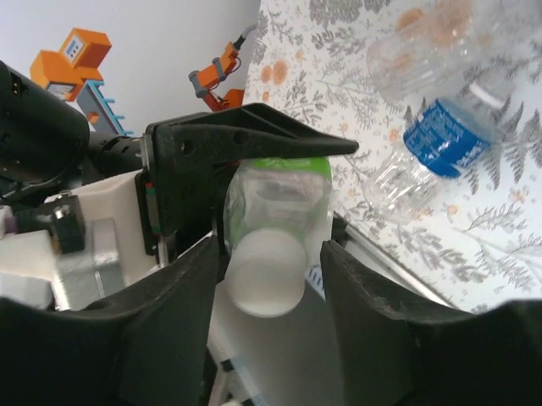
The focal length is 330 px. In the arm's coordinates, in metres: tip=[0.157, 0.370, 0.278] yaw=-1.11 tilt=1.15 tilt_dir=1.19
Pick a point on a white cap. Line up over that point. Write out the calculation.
White cap: pixel (264, 271)
Going straight down, the gripper lands at: (517, 204)
Offset right in the image ≈ 0.017 m, ignoring height (the point only appears left of the landing spot because of the viewpoint)
Offset up in the image ≈ -0.005 m
Image right, in the arm's axes = (cos(yaw), sin(yaw)) = (cos(-1.11), sin(-1.11)) = (0.445, -0.896)
Image up, in the arm's axes = (-sin(yaw), cos(yaw)) = (0.896, 0.445)
Move = offset right × image right + offset up × image up = 0.017 × (0.445, -0.896) + (-0.005) × (0.896, 0.445) = (0.003, -0.017) m
New position = tip + move = (0.157, 0.370) + (0.003, -0.017) = (0.160, 0.353) m
Length of the move = √(0.003² + (-0.017)²) = 0.017 m
Lined up already (within 0.02 m)? 0.017 < 0.02, so yes
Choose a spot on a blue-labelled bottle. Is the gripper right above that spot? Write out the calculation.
Blue-labelled bottle: pixel (447, 139)
Going straight down, the gripper lands at: (517, 204)
Offset right in the image ≈ -0.032 m
Offset up in the image ≈ 0.056 m
Image right, in the arm's axes = (cos(yaw), sin(yaw)) = (cos(-1.11), sin(-1.11)) = (0.445, -0.896)
Image up, in the arm's axes = (-sin(yaw), cos(yaw)) = (0.896, 0.445)
Move = offset right × image right + offset up × image up = -0.032 × (0.445, -0.896) + 0.056 × (0.896, 0.445) = (0.036, 0.054) m
New position = tip + move = (0.157, 0.370) + (0.036, 0.054) = (0.193, 0.424) m
Length of the move = √(0.036² + 0.054²) = 0.065 m
Lined up (within 0.02 m)? 0.065 ≥ 0.02, so no
